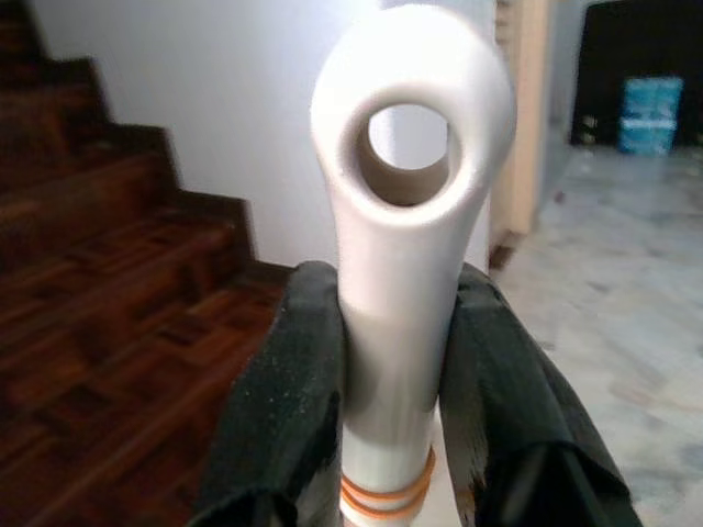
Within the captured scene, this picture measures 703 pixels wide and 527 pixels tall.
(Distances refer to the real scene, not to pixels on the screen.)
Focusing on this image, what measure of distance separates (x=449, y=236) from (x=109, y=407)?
0.88 m

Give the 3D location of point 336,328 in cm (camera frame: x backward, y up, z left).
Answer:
(-7.0, -1.1, 0.3)

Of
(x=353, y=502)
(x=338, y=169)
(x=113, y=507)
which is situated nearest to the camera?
(x=338, y=169)

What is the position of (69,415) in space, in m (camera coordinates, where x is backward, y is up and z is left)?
(-0.771, -0.266, 0.490)

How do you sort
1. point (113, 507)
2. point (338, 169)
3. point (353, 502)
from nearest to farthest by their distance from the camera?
point (338, 169), point (353, 502), point (113, 507)

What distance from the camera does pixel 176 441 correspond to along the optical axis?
771 mm

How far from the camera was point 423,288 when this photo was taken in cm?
6.8

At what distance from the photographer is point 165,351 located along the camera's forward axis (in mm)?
877

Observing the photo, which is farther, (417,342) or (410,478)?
(410,478)

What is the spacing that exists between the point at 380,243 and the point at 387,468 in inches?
2.12

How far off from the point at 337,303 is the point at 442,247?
0.072 ft

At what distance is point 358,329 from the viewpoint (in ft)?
0.24

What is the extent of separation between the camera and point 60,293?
83.6 cm

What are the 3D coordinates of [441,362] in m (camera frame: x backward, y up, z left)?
(-0.083, -0.019, -0.016)

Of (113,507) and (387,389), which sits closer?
(387,389)

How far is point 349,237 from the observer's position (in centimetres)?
6.7

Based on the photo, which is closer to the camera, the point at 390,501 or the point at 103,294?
the point at 390,501

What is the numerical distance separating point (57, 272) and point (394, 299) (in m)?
1.02

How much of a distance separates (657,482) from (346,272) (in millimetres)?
1100

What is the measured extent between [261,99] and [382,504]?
0.84 m

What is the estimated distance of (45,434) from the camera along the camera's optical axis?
75.5 cm

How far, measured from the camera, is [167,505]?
772 millimetres

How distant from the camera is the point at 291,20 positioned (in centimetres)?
76.6
